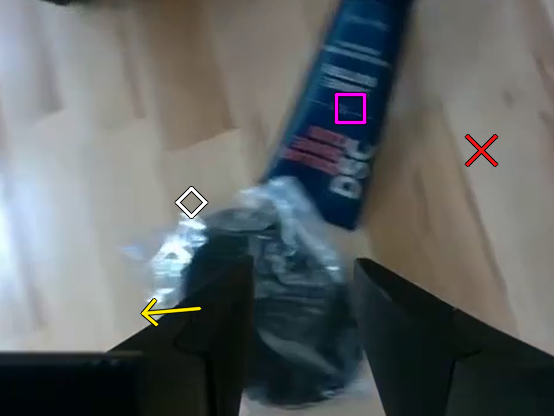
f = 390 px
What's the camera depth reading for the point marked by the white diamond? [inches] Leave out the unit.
7.5

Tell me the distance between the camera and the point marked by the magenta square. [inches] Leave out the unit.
6.0

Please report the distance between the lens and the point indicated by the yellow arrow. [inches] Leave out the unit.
7.7

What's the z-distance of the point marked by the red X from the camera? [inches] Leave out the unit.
6.2

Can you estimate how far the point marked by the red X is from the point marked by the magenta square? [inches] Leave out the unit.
2.2

